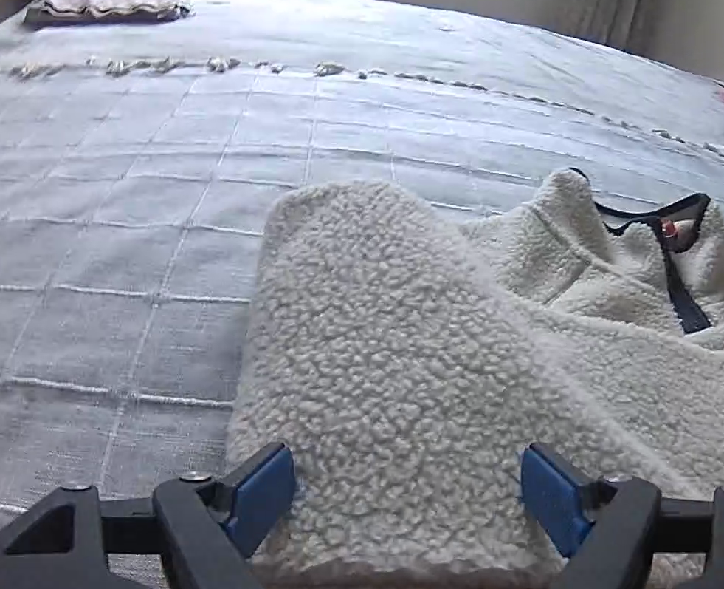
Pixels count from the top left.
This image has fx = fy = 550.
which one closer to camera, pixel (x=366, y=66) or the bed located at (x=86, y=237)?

The bed located at (x=86, y=237).

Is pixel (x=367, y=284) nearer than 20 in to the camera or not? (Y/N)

Y.

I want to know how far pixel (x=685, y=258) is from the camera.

392 mm.

